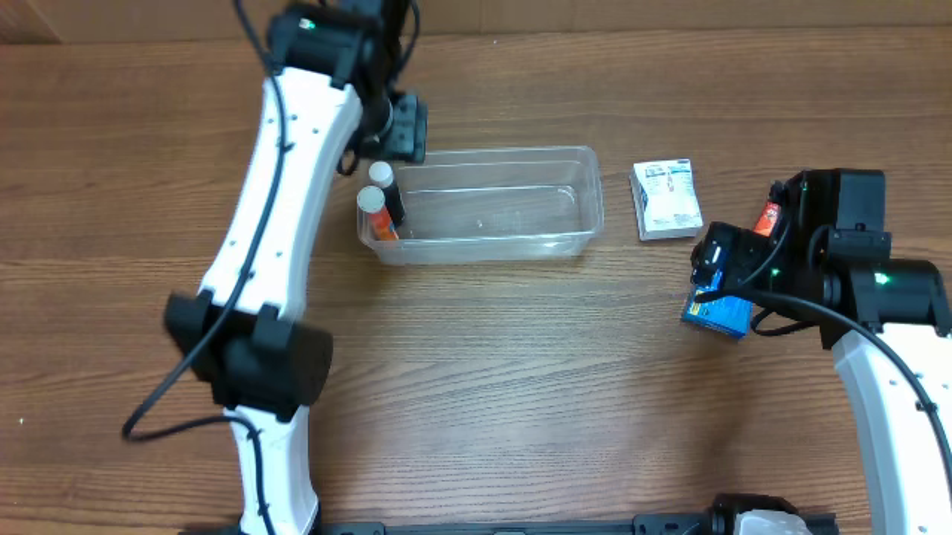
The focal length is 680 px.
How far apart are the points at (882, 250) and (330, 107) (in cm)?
44.2
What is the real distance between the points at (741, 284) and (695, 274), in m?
0.045
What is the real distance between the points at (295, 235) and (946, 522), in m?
0.454
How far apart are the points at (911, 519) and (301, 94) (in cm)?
48.7
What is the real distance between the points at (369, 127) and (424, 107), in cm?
10.5
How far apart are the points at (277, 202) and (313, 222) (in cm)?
4.1
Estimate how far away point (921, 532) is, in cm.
40.7
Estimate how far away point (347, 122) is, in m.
0.520
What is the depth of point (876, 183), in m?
0.535
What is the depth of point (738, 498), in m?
0.703
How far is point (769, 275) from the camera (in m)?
0.625
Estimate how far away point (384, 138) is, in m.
0.672
